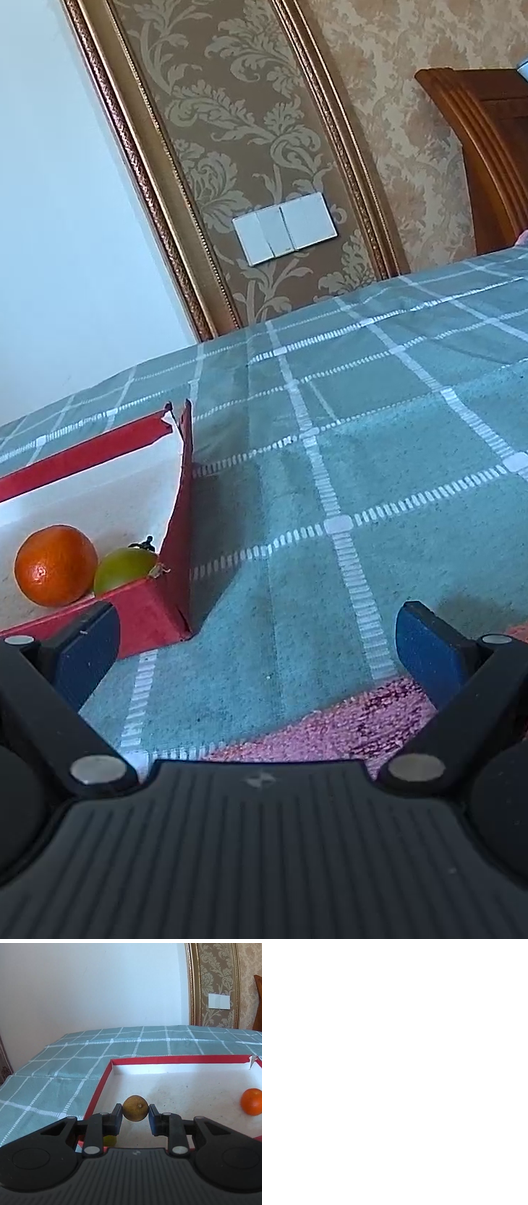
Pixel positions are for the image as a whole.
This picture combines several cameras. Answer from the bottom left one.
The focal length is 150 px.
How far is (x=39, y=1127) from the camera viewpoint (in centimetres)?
19.5

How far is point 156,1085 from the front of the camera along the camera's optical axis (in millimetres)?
254

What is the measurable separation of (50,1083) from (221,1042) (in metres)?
0.479

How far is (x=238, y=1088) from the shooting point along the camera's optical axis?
0.216m

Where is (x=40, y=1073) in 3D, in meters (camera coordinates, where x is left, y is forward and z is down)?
(0.239, 0.345, -0.001)

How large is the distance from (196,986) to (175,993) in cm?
13.5

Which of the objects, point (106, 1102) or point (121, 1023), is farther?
point (121, 1023)

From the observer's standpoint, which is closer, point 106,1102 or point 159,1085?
point 106,1102

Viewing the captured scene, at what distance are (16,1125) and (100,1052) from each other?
0.953 ft

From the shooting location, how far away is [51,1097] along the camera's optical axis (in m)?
0.259

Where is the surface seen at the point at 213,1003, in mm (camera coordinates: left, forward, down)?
(-467, 688, -399)

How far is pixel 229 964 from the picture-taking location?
1.856 feet

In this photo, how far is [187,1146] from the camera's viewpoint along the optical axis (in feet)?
0.205

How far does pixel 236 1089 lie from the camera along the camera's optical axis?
21.7 centimetres

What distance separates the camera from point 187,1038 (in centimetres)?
44.2

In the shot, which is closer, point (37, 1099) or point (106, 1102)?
point (106, 1102)

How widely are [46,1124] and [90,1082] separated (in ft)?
0.397
